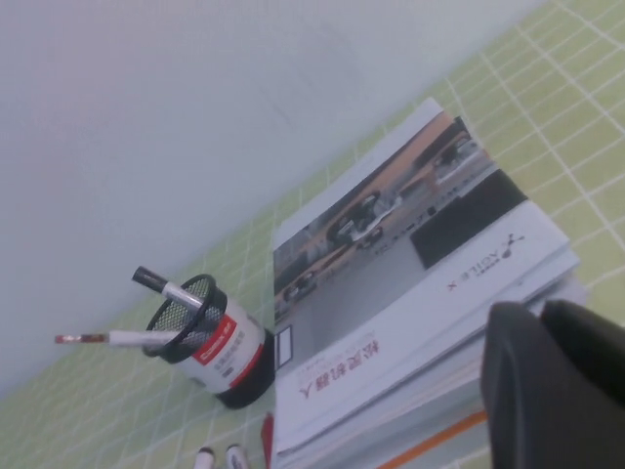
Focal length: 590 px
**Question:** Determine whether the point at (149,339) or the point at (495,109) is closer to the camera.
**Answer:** point at (149,339)

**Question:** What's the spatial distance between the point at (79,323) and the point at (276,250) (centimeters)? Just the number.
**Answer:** 55.5

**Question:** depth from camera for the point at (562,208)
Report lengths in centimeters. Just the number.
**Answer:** 43.6

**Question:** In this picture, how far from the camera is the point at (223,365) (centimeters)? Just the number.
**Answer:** 52.2

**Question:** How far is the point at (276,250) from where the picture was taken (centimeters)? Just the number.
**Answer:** 58.0

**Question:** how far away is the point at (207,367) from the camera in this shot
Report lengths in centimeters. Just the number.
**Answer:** 51.9

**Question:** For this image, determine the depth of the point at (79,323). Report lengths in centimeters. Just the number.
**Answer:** 99.2

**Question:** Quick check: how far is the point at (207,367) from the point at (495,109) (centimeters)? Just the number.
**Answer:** 38.2

